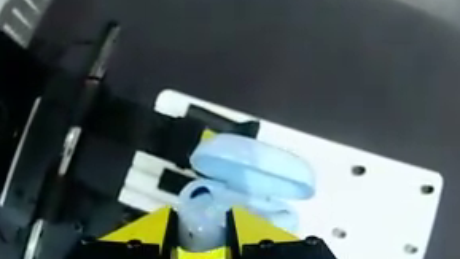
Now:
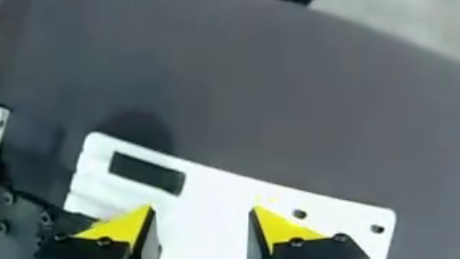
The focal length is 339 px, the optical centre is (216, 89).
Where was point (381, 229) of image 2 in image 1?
[430, 189]
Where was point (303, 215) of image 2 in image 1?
[361, 171]
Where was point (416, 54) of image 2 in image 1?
[454, 33]
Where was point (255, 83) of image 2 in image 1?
[315, 50]
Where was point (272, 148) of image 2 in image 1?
[331, 109]
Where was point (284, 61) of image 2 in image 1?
[339, 32]
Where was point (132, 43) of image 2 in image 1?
[202, 12]
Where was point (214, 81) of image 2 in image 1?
[278, 47]
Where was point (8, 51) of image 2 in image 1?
[78, 17]
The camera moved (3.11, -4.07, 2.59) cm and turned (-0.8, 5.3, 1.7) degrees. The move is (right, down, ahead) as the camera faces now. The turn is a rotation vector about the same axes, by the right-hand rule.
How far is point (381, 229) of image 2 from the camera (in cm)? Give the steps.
In image 1: (430, 189)
Lens distortion: too large to triangulate
Depth ≈ 26.4 cm
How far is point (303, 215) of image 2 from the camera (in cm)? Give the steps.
In image 1: (361, 171)
Lens distortion: too large to triangulate
Depth ≈ 27.0 cm
